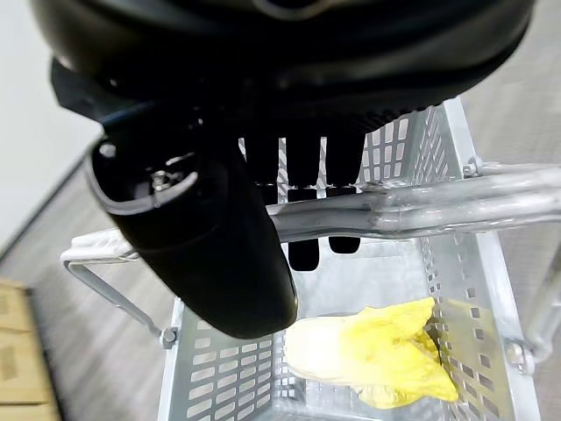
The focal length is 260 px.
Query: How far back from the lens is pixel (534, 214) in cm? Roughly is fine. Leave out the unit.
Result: 9
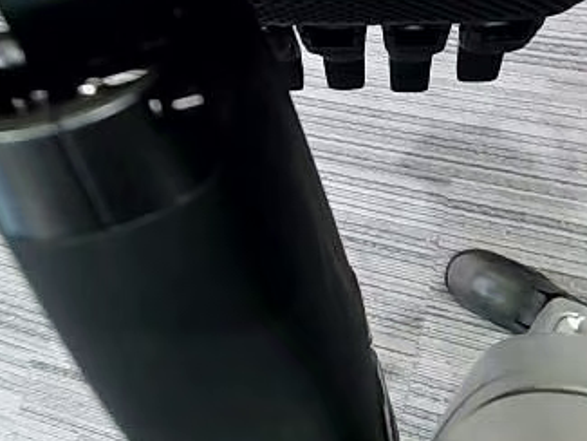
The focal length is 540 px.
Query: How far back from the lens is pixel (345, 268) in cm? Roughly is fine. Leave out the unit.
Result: 9
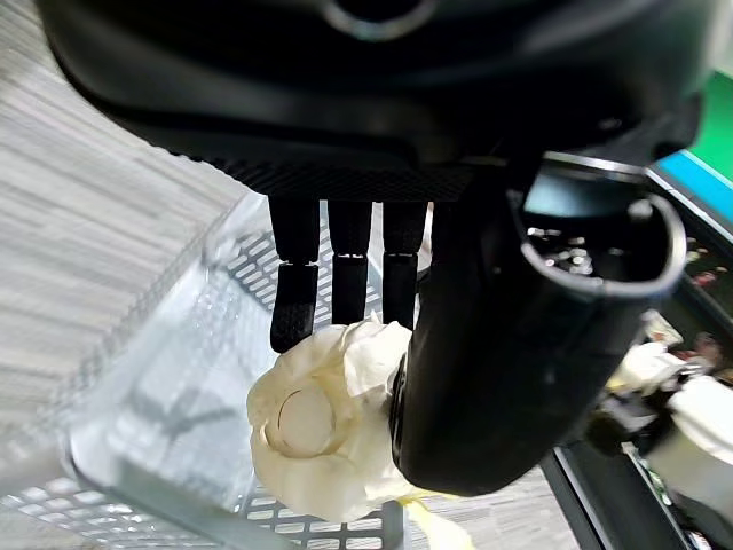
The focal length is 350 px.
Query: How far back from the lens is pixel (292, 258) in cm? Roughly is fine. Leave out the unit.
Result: 15
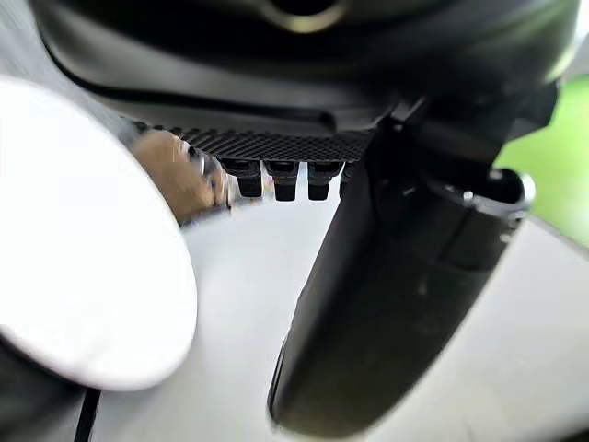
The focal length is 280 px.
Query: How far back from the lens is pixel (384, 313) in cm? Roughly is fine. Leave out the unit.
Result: 6
